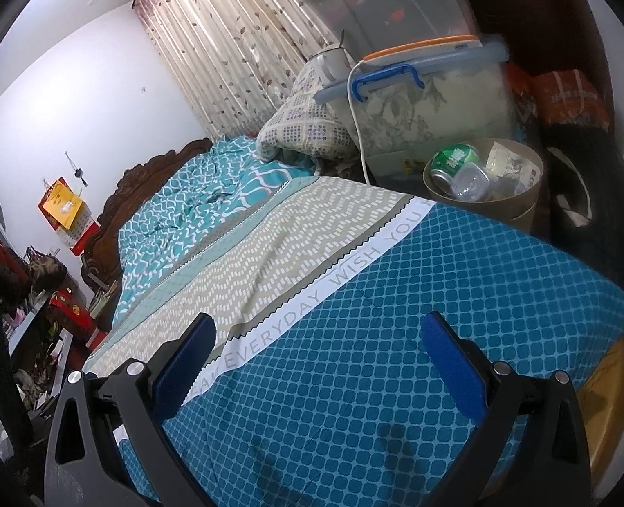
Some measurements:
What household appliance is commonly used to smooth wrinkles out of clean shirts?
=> A clothes iron
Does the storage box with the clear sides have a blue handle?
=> Yes, the clear-sided storage box has a blue handle.
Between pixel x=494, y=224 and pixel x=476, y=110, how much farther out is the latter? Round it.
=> 12 cm.
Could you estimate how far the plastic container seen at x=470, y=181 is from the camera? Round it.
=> 29 cm.
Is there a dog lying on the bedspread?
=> No, there is no dog on the bedspread.
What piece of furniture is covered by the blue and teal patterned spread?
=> Bed
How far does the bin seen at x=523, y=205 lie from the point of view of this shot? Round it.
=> 26 cm.
